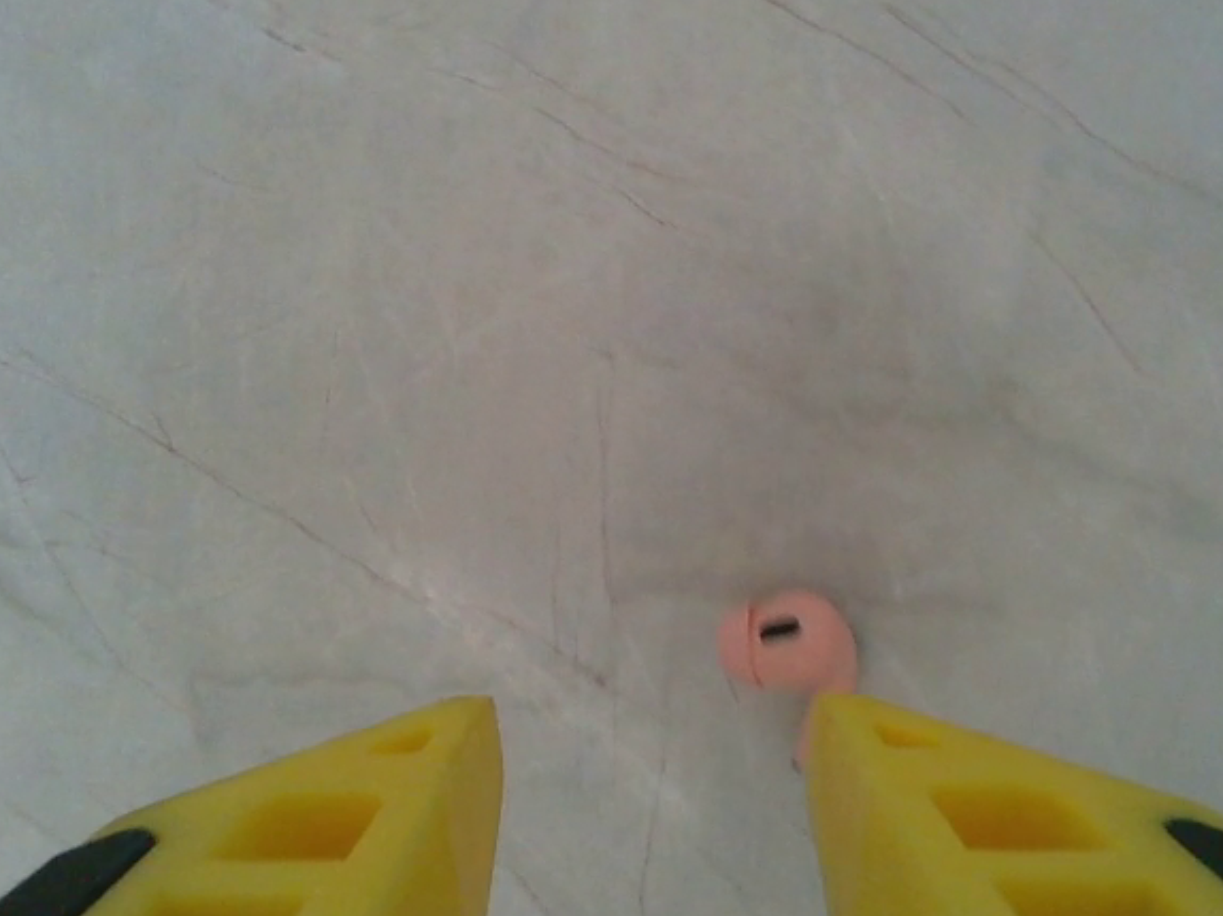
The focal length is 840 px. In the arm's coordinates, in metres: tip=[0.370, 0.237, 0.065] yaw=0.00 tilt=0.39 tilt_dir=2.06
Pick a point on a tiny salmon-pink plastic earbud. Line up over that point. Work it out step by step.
Tiny salmon-pink plastic earbud: pixel (791, 644)
Where the gripper would land: (708, 595)
Offset right in the picture ≈ 0.015 m
Offset up in the picture ≈ -0.004 m
Picture right, in the arm's axes = (cos(yaw), sin(yaw)) = (cos(0.00), sin(0.00)) = (1.000, 0.000)
Picture up, in the arm's axes = (-sin(yaw), cos(yaw)) = (0.000, 1.000)
Move = offset right × picture right + offset up × picture up = 0.015 × (1.000, 0.000) + (-0.004) × (0.000, 1.000) = (0.015, -0.004) m
Target = tip + move = (0.370, 0.237) + (0.015, -0.004) = (0.385, 0.233) m
Distance to move = √(0.015² + (-0.004)²) = 0.016 m
Lined up before moving (within 0.02 m)? 0.016 < 0.02, so yes
